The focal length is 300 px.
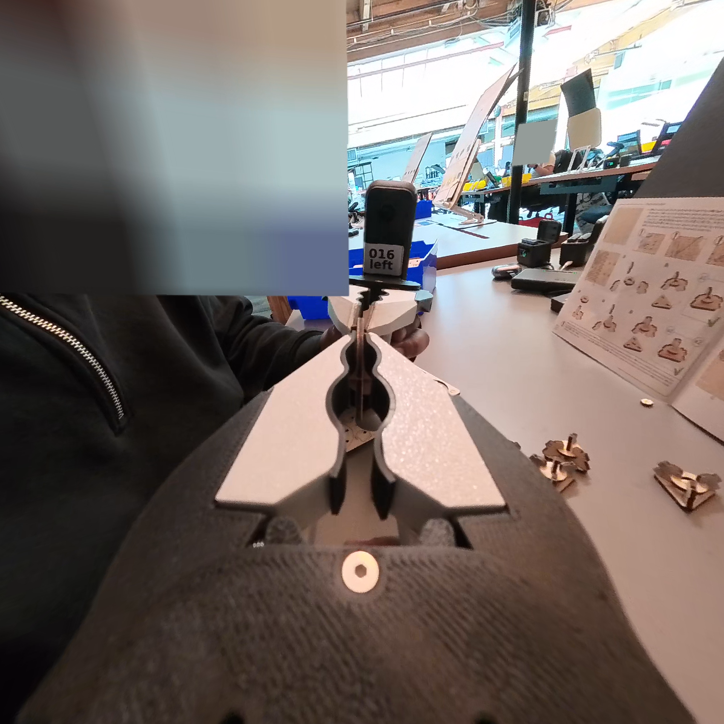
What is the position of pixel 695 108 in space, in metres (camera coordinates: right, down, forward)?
(0.355, -0.269, 0.323)

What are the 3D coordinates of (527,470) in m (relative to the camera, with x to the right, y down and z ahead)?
(0.039, 0.025, 0.071)

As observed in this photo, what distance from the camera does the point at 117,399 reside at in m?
0.215

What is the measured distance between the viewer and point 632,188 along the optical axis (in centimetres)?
192.7

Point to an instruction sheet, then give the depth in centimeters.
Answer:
(646, 293), 30.8 centimeters

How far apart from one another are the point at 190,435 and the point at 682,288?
45.8 centimetres

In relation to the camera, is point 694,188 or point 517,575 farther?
point 694,188

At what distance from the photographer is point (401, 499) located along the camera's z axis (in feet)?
0.231

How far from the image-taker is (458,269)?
0.814 m

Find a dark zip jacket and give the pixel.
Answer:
(98, 391)

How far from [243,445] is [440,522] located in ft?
0.163

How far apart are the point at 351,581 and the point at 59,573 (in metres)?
0.194

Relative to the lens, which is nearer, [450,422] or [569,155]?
[450,422]

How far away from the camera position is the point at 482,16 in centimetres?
464.3

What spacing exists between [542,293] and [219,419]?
0.572 meters

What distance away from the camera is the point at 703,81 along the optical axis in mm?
3957

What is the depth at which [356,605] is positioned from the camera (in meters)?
0.046

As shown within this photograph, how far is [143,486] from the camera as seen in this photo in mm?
211

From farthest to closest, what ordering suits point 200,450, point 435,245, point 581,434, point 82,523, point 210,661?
point 435,245 > point 581,434 > point 82,523 > point 200,450 > point 210,661
